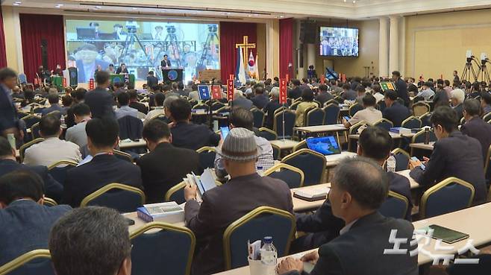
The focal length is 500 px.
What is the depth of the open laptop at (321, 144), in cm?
528.1
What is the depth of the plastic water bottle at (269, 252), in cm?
223.2
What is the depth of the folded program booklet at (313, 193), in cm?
370.3
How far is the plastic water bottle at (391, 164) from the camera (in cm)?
438.3
